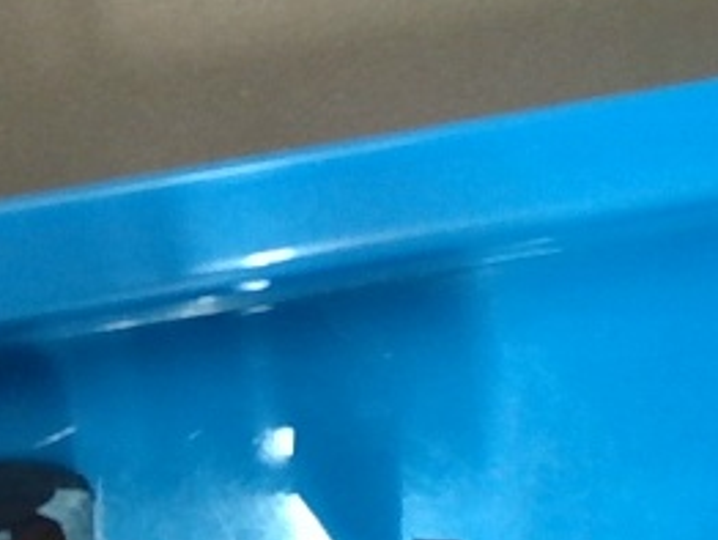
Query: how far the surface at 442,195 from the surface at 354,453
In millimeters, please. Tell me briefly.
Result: The Euclidean distance from the surface at 442,195 to the surface at 354,453 measures 51 mm.
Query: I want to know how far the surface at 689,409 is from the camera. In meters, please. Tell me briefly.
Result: Looking through the camera, the surface at 689,409 is about 0.173 m away.
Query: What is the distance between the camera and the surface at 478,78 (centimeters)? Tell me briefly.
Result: In camera coordinates, the surface at 478,78 has a depth of 15.7 cm.
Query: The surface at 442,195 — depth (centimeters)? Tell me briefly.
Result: From where the picture was taken, the surface at 442,195 is about 12.7 cm away.
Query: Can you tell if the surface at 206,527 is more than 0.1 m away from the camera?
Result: yep
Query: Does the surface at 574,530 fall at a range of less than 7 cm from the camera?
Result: nope
